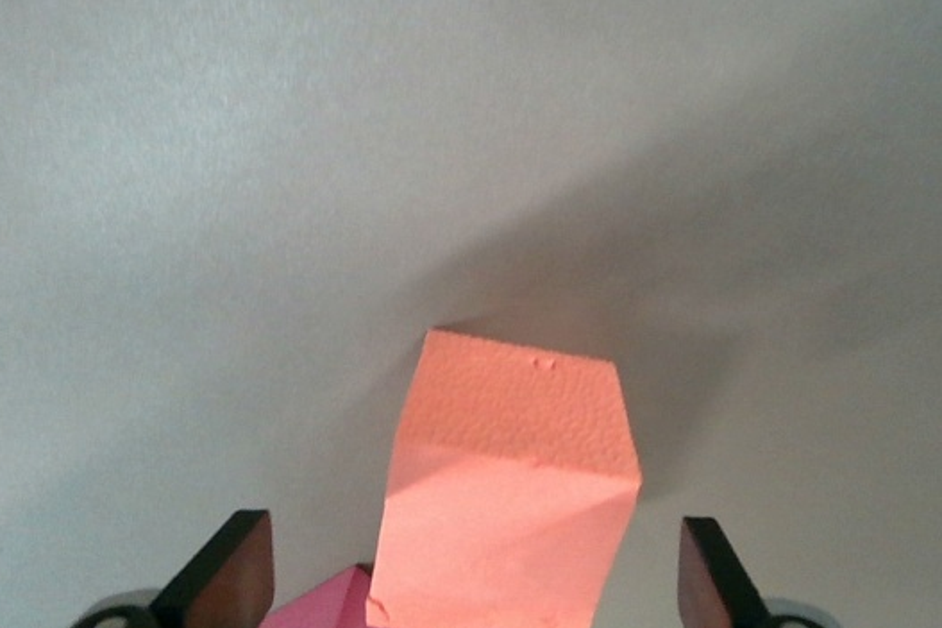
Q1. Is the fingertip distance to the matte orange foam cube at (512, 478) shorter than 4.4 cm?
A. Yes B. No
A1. A.

